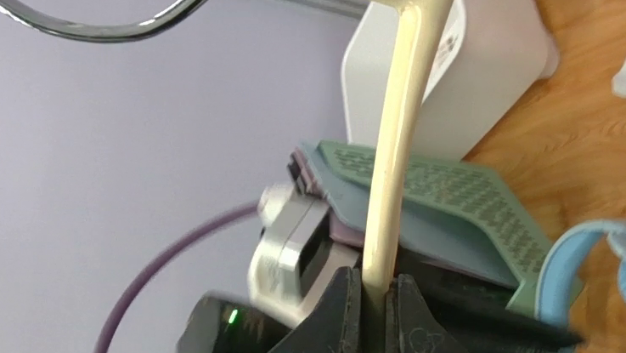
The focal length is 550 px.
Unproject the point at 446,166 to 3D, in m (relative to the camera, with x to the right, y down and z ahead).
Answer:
(0.193, -0.014, 0.775)

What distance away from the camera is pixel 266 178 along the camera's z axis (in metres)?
0.950

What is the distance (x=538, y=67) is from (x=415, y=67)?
659mm

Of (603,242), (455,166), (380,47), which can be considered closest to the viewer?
(603,242)

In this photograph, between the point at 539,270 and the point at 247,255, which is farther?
the point at 247,255

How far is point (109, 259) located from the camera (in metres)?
0.850

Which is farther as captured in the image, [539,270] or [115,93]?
[115,93]

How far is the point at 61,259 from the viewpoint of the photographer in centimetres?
83.1

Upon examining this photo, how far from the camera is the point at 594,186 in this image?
608 millimetres

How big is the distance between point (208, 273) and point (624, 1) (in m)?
0.698

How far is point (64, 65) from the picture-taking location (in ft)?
2.883

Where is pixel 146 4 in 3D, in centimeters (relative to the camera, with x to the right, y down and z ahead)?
(-26.1, -27.2, 93.4)

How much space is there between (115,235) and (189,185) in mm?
135

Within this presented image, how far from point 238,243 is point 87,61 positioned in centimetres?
35.8

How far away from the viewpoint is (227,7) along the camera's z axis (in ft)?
3.207

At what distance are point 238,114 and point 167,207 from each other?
7.66 inches

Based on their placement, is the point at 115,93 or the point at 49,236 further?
the point at 115,93

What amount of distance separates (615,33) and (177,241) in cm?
68.1

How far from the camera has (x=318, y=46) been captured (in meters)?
1.025

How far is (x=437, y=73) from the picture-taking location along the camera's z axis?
0.665 meters

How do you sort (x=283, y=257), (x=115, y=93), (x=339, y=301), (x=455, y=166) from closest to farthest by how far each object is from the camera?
(x=339, y=301) < (x=283, y=257) < (x=455, y=166) < (x=115, y=93)

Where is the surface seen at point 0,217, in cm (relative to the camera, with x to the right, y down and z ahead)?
(-43.2, 6.0, 81.6)

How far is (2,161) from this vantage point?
829 millimetres
